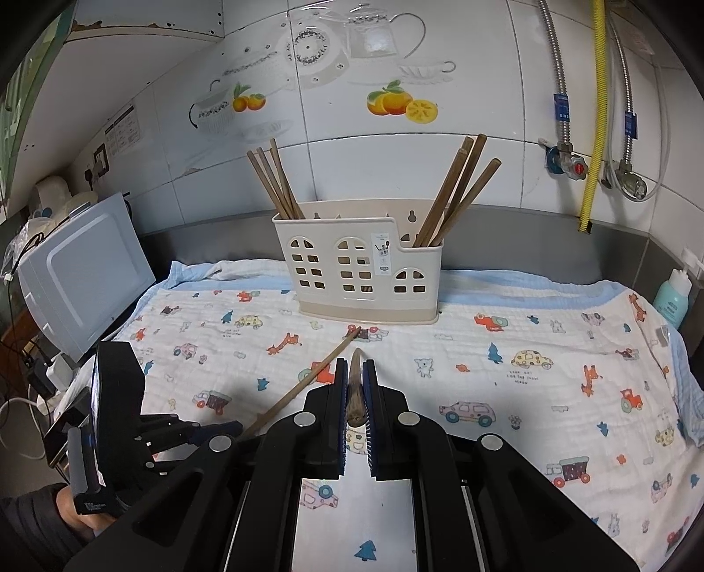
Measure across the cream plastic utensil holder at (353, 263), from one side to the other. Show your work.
True span ≈ 15.7 cm
Opposite edges: (357, 199), (357, 322)
Span in pixels = 322 - 199 = 123 px
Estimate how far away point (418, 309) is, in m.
0.326
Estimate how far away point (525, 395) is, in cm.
22.4
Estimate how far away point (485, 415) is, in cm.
21.9
